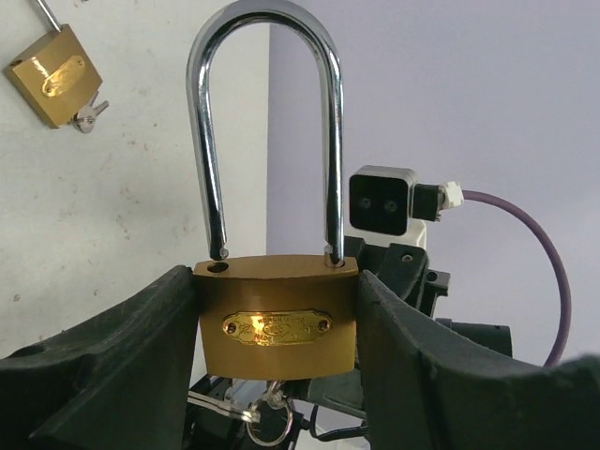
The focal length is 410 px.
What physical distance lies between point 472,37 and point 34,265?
2.285ft

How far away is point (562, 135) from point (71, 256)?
0.704 meters

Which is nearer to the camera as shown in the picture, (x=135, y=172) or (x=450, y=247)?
(x=135, y=172)

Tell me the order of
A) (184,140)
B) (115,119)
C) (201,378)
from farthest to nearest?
(201,378), (184,140), (115,119)

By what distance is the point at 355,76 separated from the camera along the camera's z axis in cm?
72.8

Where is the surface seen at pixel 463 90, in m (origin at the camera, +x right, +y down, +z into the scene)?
(0.272, -0.224, 0.682)

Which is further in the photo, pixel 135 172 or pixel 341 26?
pixel 341 26

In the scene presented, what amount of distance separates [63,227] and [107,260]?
0.197ft

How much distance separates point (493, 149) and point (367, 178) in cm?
49.7

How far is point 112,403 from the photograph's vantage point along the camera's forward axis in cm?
7.2

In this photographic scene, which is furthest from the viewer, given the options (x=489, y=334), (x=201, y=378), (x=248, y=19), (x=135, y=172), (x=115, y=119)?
(x=201, y=378)

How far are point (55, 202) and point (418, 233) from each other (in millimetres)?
283

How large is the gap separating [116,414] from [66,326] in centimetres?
31.9

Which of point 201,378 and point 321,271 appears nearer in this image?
point 321,271

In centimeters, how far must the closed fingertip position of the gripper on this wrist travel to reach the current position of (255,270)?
1.8

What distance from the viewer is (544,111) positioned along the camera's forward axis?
0.652 m

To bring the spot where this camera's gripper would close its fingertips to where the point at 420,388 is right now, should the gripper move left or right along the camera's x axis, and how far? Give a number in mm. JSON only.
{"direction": "right", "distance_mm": 29}

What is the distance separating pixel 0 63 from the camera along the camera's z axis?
0.273 metres

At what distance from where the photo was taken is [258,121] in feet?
2.244

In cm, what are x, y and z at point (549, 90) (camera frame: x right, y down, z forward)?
(39.4, -21.2, 64.7)

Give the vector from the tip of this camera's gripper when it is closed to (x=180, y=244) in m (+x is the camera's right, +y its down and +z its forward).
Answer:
(-0.138, 0.005, 0.344)

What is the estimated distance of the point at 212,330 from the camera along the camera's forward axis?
0.130 metres

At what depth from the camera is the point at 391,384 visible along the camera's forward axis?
0.086m

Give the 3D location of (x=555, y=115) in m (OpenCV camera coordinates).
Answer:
(0.404, -0.173, 0.649)

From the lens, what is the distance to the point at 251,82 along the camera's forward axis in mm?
648

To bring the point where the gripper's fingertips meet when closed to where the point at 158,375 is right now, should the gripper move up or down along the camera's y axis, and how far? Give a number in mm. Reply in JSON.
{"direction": "down", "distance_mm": 18}

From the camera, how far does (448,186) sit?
0.273 metres
